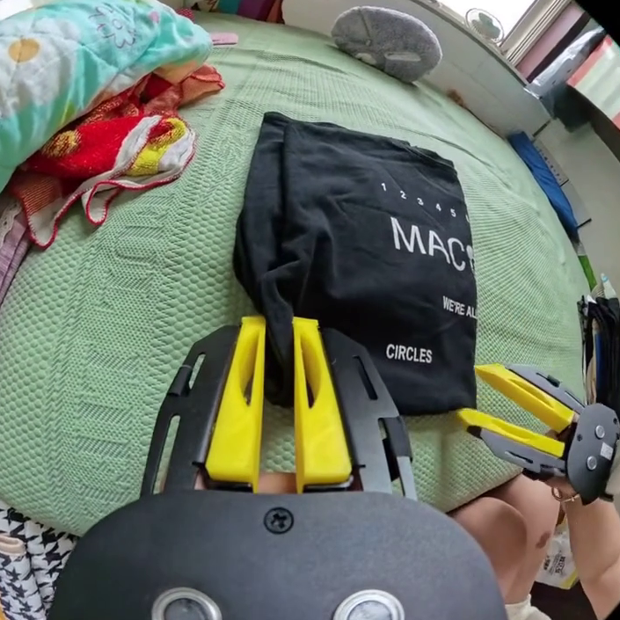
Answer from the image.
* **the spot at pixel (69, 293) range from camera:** 15.6 centimeters.
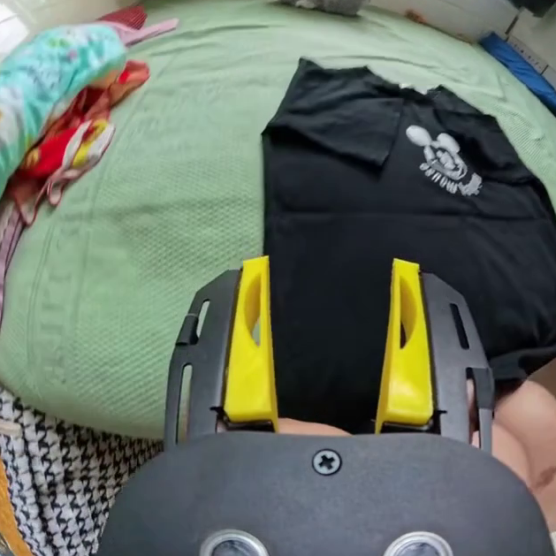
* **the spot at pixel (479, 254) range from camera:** 27.3 centimeters.
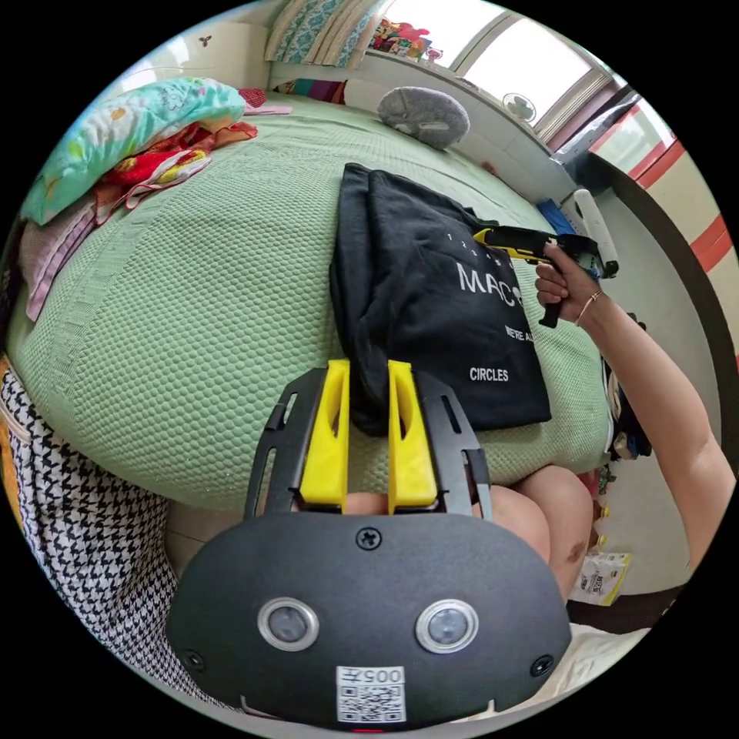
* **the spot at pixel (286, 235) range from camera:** 18.2 centimeters.
